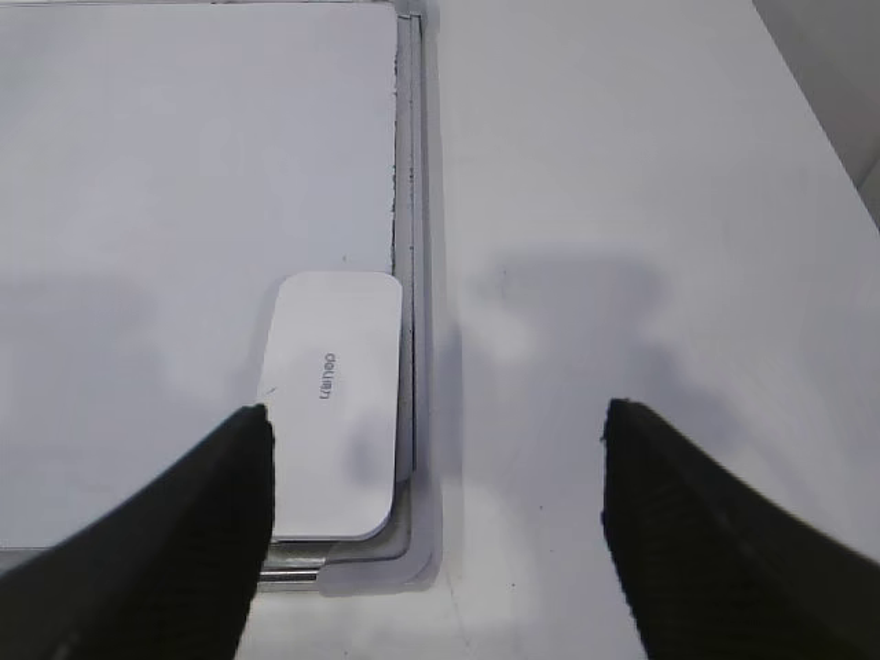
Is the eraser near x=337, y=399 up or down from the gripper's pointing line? Down
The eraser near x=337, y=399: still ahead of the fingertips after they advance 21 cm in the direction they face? No
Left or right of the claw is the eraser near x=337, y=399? Left
